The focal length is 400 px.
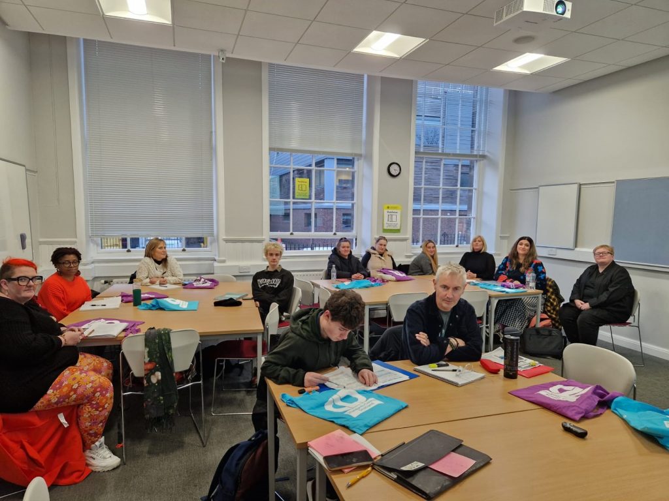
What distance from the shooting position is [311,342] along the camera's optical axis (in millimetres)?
2045

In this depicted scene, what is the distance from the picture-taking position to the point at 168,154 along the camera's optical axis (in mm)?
5637

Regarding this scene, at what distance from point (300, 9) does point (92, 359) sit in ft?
11.1

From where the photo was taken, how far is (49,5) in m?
3.60

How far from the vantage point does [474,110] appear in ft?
23.7

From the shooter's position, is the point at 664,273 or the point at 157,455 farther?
the point at 664,273

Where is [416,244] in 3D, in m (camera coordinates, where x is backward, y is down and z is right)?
(-7.24, -0.10, 1.48)

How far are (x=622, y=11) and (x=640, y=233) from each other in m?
2.64

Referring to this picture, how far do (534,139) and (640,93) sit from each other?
5.60ft

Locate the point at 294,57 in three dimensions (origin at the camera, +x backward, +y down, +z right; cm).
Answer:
(-490, -237, -49)

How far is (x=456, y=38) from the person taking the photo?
4.22m

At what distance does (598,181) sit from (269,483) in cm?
570

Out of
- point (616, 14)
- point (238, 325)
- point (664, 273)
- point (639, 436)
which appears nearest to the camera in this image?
point (639, 436)

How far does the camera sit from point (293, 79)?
6.10 metres

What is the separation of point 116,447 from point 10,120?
3645mm

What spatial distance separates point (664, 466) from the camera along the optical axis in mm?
1386

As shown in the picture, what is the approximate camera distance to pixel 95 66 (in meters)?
5.26

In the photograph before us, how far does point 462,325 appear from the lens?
248 centimetres

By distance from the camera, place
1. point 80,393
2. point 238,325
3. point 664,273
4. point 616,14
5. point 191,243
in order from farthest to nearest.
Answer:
point 191,243 > point 664,273 > point 616,14 > point 238,325 > point 80,393

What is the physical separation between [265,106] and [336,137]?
1.25 m

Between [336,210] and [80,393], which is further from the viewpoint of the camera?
[336,210]

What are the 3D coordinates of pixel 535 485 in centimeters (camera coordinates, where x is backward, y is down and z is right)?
(-127, 75, 64)

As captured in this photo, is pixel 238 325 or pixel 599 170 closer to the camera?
pixel 238 325
